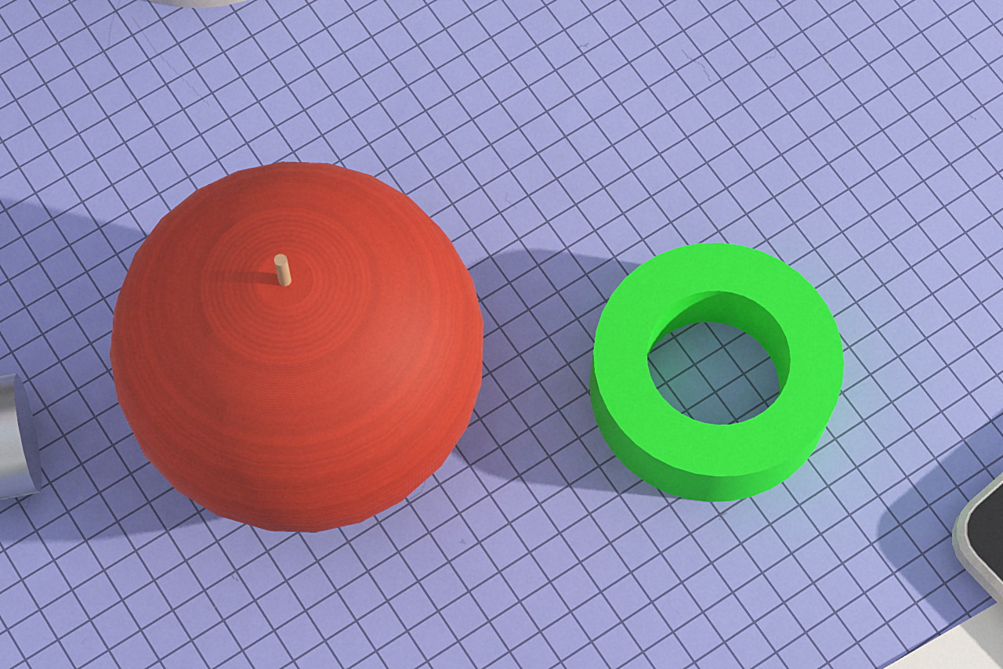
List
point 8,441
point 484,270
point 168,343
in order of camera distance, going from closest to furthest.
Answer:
point 168,343, point 8,441, point 484,270

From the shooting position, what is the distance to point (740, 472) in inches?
18.61

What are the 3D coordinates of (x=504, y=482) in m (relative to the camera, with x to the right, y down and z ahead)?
(0.001, 0.033, 0.491)

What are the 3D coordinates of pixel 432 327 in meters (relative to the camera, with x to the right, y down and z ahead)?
(-0.014, -0.001, 0.438)

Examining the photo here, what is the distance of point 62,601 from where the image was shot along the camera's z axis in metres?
0.480

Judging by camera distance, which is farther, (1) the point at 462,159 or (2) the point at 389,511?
(1) the point at 462,159

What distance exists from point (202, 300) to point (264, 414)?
26 millimetres

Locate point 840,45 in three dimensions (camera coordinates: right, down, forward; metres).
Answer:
(0.083, -0.071, 0.533)

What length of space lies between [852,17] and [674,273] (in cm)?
9.3

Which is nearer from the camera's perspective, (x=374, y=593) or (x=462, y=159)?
(x=374, y=593)

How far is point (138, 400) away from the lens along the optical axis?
441 mm

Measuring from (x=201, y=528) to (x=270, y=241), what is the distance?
3.32 inches

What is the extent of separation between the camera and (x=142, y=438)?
0.447 meters

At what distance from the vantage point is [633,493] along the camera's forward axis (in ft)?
1.609

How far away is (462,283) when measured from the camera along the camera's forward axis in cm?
45.2

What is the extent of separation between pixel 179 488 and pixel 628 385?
10.1 centimetres

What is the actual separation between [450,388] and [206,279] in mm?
54

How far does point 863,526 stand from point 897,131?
10.0 cm

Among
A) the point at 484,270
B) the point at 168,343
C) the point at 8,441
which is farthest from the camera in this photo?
the point at 484,270

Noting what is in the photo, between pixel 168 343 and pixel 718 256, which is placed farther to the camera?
pixel 718 256

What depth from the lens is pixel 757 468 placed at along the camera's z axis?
0.473m

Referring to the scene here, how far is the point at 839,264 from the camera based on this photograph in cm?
51.2

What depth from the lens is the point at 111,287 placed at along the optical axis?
508 millimetres
